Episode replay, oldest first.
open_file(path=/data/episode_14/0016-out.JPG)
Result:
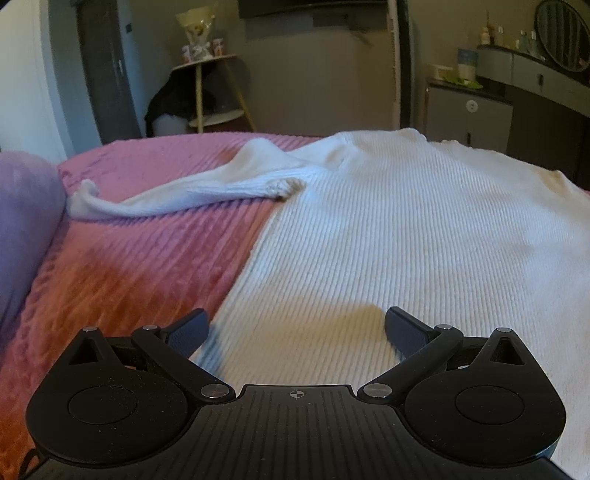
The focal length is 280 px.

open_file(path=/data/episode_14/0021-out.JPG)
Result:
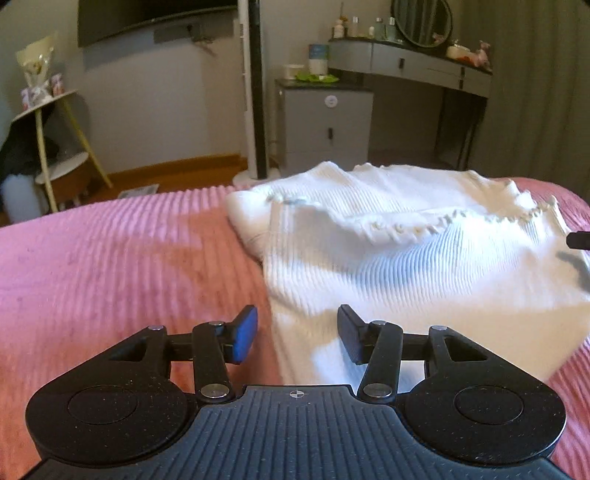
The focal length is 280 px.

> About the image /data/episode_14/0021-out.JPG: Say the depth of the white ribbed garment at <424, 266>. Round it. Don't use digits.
nineteen centimetres
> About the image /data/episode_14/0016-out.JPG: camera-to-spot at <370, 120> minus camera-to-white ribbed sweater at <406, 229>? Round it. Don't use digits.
one hundred thirty-four centimetres
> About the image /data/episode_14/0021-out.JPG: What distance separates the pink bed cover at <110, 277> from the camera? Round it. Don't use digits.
twenty-one centimetres
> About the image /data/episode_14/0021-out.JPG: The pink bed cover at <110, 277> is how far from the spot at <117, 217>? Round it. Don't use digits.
eleven centimetres
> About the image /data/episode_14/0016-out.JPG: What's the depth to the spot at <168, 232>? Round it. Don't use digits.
twenty-four centimetres
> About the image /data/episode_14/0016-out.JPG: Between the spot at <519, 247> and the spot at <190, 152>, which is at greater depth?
the spot at <190, 152>
